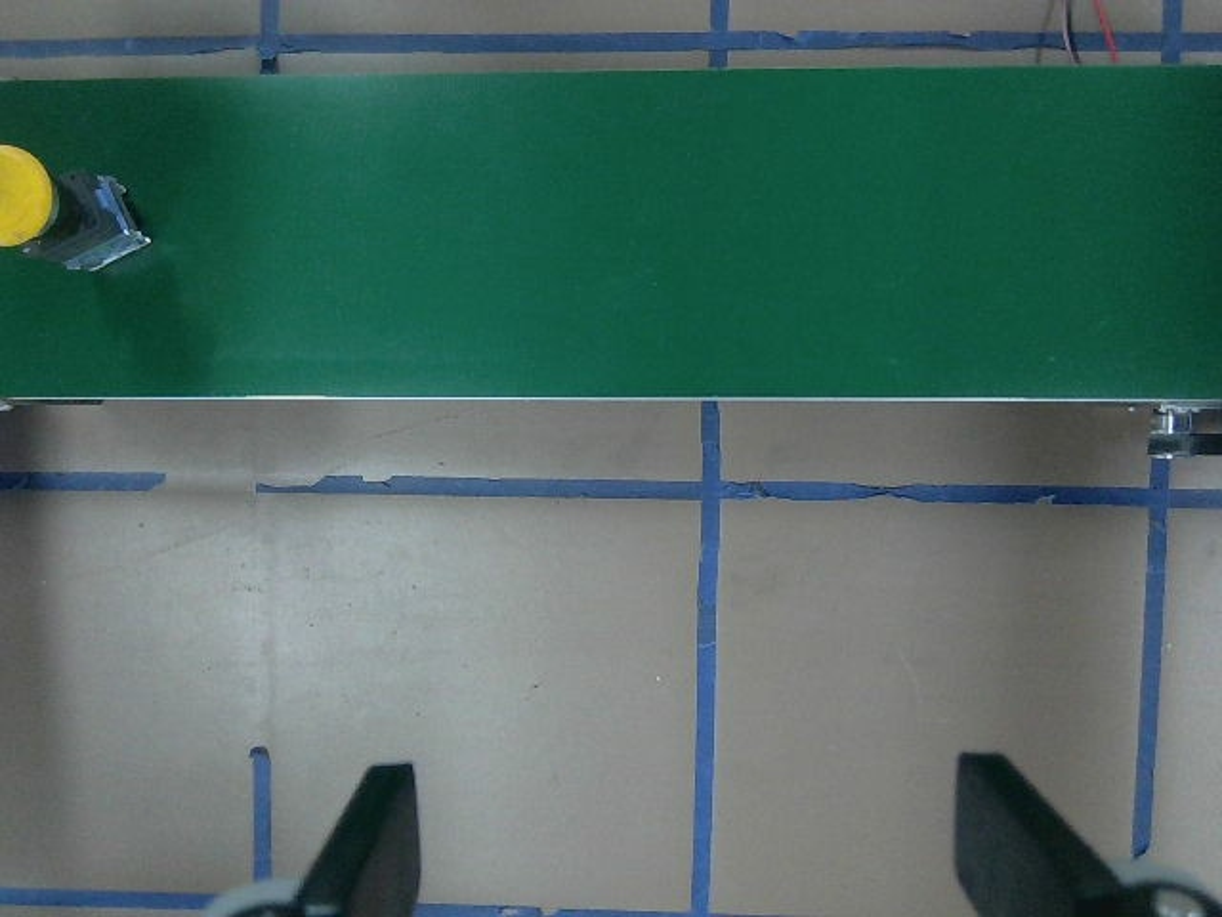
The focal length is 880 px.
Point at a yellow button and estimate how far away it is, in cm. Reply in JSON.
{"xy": [27, 195], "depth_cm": 34.7}
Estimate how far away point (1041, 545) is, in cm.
46.9
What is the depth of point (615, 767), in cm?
48.4
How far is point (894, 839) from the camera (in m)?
0.480
